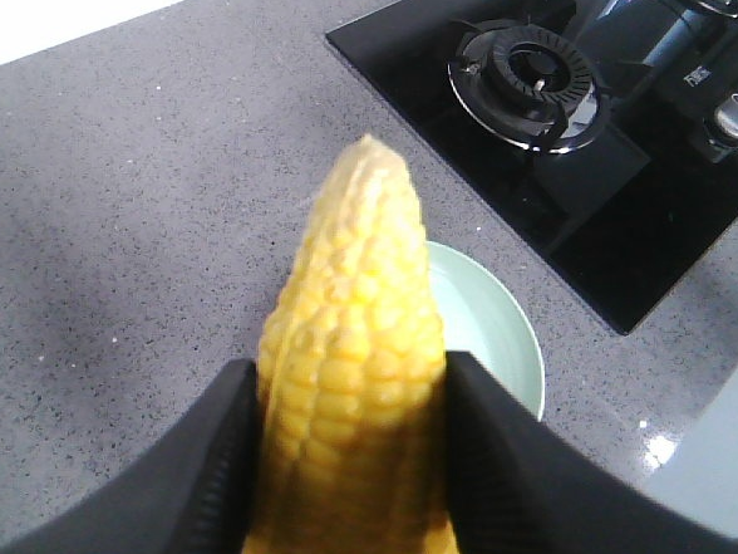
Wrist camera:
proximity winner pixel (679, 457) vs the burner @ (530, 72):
pixel (679, 457)
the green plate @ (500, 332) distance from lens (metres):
0.489
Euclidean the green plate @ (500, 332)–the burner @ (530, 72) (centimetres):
28.2
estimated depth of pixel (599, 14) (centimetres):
73.8
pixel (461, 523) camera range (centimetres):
10.4
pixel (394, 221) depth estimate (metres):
0.105
